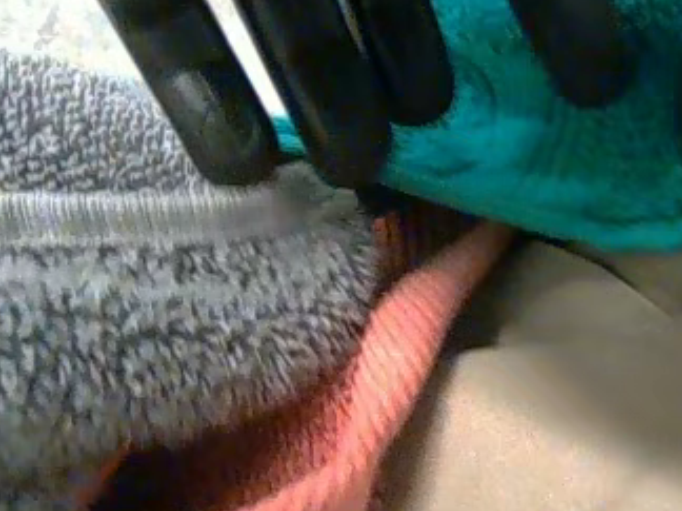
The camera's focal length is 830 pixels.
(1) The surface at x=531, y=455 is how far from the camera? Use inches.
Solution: 4.0 inches
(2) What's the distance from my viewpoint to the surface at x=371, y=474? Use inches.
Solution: 4.4 inches
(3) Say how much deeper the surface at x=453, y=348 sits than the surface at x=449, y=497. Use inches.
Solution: 1.0 inches
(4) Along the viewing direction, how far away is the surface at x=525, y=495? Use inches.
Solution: 3.9 inches
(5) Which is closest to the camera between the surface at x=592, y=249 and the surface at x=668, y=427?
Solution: the surface at x=668, y=427
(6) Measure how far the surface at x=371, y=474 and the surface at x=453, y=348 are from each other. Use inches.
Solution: 1.1 inches
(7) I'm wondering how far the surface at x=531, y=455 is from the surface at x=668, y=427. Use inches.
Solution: 0.7 inches
